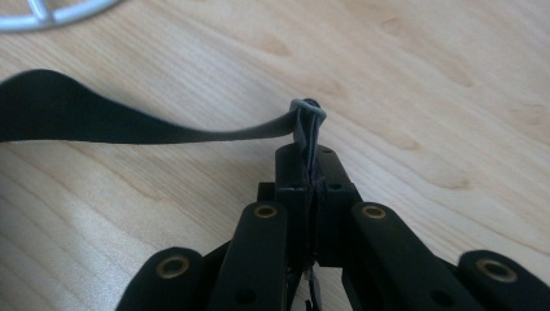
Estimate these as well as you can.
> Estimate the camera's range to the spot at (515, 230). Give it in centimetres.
14.6 centimetres
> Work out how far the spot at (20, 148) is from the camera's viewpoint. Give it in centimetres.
10.8 centimetres
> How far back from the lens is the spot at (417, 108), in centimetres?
15.3 centimetres
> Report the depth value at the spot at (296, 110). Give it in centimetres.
10.5 centimetres
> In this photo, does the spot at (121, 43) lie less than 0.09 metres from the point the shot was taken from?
no
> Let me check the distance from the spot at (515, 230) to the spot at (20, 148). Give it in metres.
0.232 metres
